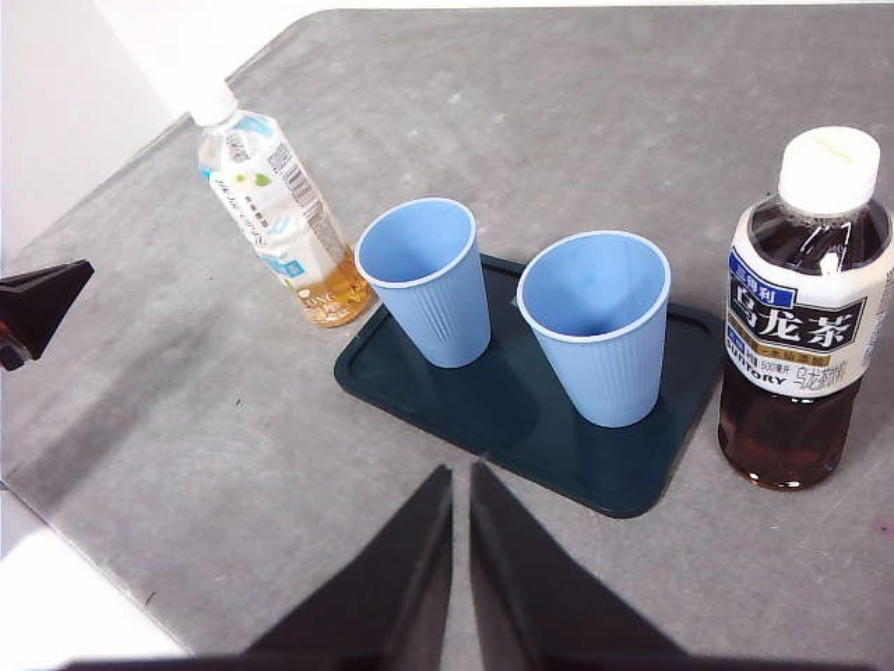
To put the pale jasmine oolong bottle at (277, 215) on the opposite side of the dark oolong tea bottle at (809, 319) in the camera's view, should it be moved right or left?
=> right
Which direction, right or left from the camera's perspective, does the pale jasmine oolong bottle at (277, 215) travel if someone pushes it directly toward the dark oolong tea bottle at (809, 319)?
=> right
